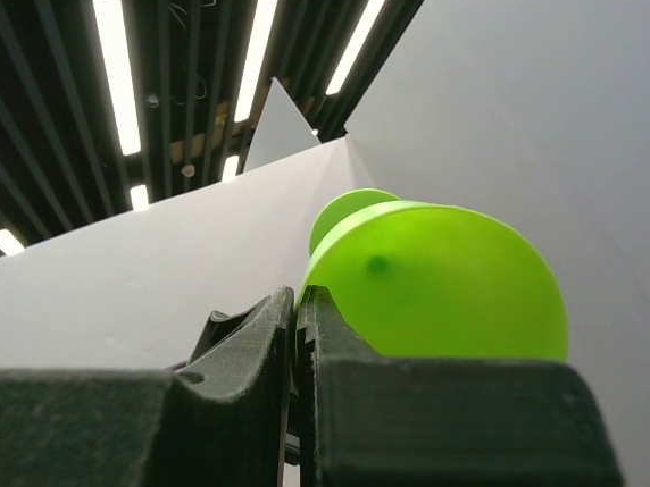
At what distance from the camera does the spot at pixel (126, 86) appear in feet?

7.3 ft.

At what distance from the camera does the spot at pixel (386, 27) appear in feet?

9.6 ft.

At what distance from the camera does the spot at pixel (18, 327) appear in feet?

2.5 ft.

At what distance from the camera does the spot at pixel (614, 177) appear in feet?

2.0 ft.

